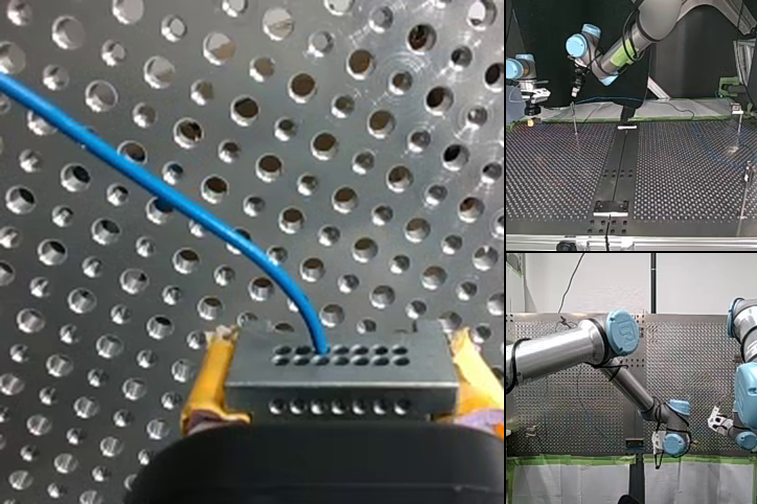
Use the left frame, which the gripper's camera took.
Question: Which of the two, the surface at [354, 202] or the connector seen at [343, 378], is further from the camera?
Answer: My answer is the surface at [354, 202].

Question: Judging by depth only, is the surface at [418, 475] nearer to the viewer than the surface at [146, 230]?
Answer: yes

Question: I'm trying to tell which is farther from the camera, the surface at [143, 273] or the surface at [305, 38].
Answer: The more distant is the surface at [143, 273].

